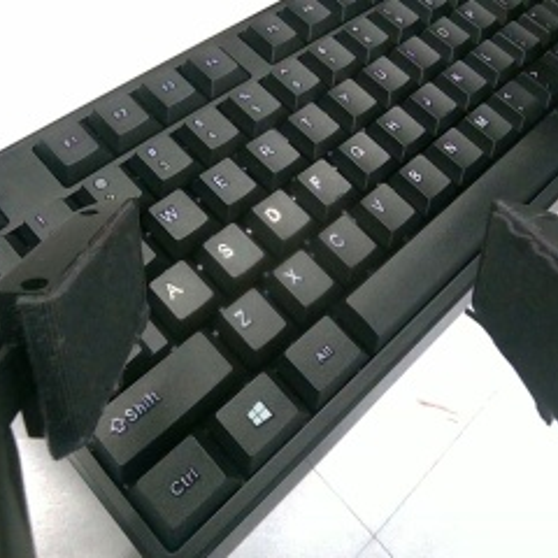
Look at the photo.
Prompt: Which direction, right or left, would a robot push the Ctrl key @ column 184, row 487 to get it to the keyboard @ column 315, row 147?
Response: right

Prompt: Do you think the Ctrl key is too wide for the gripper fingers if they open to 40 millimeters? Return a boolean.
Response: false

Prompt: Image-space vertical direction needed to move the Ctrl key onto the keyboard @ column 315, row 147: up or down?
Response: up

